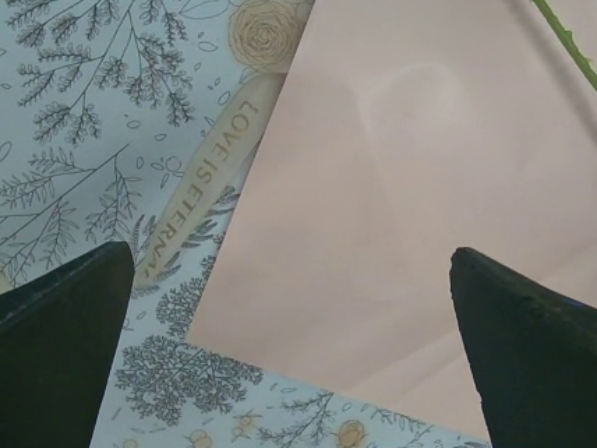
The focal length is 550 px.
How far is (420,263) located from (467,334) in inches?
7.38

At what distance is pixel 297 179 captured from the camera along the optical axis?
11.84 inches

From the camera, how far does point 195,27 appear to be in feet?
0.91

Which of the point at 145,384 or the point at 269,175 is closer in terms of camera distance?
the point at 269,175

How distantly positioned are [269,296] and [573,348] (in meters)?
0.24

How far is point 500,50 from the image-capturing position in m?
0.29

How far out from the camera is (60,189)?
0.29m

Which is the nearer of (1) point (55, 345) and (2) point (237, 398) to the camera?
(1) point (55, 345)

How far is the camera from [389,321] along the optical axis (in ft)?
1.09

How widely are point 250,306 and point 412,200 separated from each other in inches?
4.37

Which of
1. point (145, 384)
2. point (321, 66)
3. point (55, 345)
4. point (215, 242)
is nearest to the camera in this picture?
point (55, 345)

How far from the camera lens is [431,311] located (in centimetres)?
33.2

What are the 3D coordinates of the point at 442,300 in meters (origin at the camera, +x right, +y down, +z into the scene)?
(0.086, 0.046, 0.331)

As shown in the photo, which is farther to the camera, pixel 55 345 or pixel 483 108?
pixel 483 108

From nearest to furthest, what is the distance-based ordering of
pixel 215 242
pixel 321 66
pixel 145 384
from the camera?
pixel 321 66 < pixel 215 242 < pixel 145 384

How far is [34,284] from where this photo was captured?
11.1 centimetres

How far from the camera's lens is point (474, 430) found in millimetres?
361

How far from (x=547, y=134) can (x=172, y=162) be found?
211 millimetres

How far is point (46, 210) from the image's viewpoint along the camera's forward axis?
11.62 inches

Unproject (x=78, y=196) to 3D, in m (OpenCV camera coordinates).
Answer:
(-0.119, -0.015, 0.295)

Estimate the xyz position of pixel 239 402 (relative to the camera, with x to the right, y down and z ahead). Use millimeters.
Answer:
(-36, 109, 340)

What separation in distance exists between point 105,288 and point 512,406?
9.3 cm

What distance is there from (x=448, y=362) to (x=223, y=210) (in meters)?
0.17
